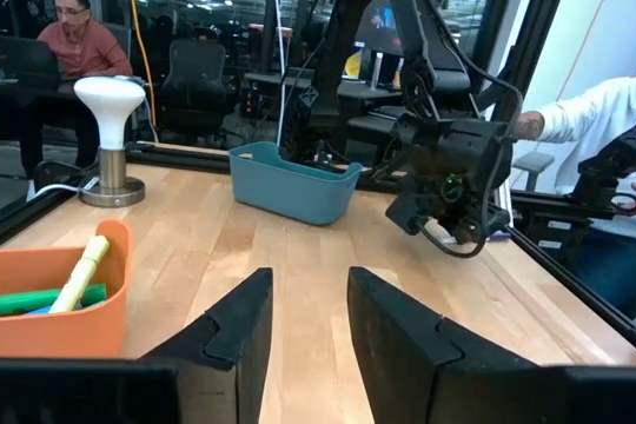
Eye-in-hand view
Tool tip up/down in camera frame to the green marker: down
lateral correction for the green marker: left
